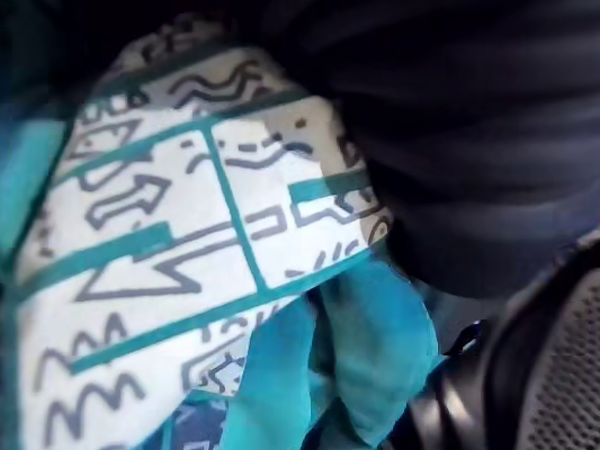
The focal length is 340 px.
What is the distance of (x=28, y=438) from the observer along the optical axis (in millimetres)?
62

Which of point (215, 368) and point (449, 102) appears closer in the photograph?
point (449, 102)

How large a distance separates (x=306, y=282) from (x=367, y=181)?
0.080ft

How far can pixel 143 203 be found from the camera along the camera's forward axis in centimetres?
7.4

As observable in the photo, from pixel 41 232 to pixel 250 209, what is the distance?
4.6cm

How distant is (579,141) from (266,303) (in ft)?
0.196

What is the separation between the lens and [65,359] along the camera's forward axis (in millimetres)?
66

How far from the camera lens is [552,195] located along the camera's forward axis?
0.059 metres

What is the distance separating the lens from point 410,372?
3.04 inches

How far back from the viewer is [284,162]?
67 mm

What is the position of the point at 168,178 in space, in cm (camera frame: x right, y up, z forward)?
(-2.8, 1.0, 7.3)

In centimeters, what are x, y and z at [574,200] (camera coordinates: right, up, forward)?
(5.1, 0.4, 6.2)

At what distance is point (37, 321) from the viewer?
0.068 metres

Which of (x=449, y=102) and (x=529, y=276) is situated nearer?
(x=449, y=102)

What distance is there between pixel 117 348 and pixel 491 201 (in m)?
0.075

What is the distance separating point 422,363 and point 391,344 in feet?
0.033

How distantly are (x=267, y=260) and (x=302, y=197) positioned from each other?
0.014 metres

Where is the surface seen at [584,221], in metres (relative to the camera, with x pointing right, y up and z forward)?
(0.059, 0.001, 0.069)

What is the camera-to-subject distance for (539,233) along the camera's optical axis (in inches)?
2.63

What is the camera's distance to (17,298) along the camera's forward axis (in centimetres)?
7.0

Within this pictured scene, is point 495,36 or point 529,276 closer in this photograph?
point 495,36
